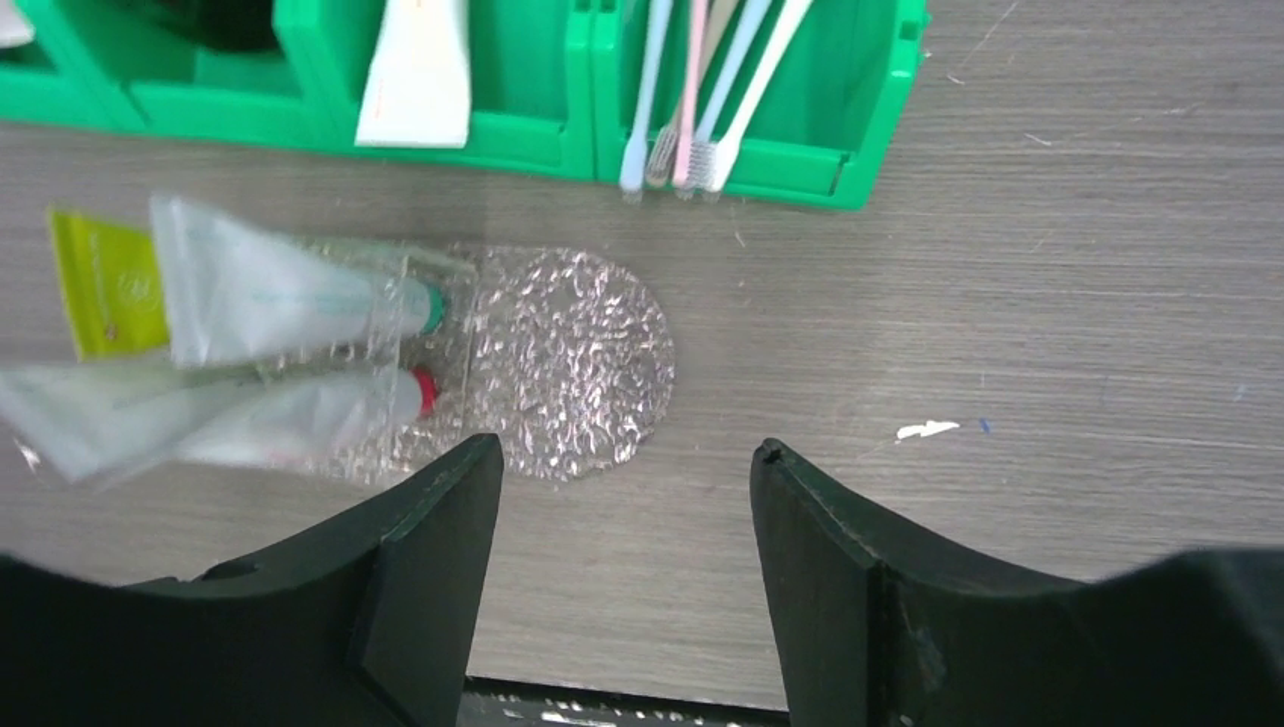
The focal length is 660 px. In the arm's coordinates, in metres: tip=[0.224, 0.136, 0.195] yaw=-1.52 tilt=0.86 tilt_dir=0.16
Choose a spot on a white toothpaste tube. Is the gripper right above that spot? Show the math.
White toothpaste tube: pixel (314, 415)
Where the gripper would land: (674, 400)
Gap right in the image ≈ -0.121 m
Gap up in the image ≈ 0.001 m
Image right, in the arm's axes = (cos(yaw), sin(yaw)) = (cos(-1.52), sin(-1.52)) = (0.051, -0.999)
Image up, in the arm's axes = (-sin(yaw), cos(yaw)) = (0.999, 0.051)
Move = gap right * image right + gap up * image up = -0.121 * (0.051, -0.999) + 0.001 * (0.999, 0.051) = (-0.005, 0.121) m
Goal = tip + move = (0.224, 0.136) + (-0.005, 0.121) = (0.219, 0.257) m
Distance to move = sqrt((-0.005)^2 + 0.121^2) = 0.121 m
Lined up (within 0.02 m)? 0.121 >= 0.02, so no
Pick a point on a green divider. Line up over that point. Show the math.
Green divider: pixel (822, 127)
Where the gripper would land: (674, 400)
Gap right in the image ≈ 0.072 m
Gap up in the image ≈ 0.131 m
Image right, in the arm's axes = (cos(yaw), sin(yaw)) = (cos(-1.52), sin(-1.52)) = (0.051, -0.999)
Image up, in the arm's axes = (-sin(yaw), cos(yaw)) = (0.999, 0.051)
Move = gap right * image right + gap up * image up = 0.072 * (0.051, -0.999) + 0.131 * (0.999, 0.051) = (0.135, -0.065) m
Goal = tip + move = (0.224, 0.136) + (0.135, -0.065) = (0.359, 0.071) m
Distance to move = sqrt(0.135^2 + (-0.065)^2) = 0.150 m
Lined up already (within 0.02 m)? 0.150 >= 0.02, so no
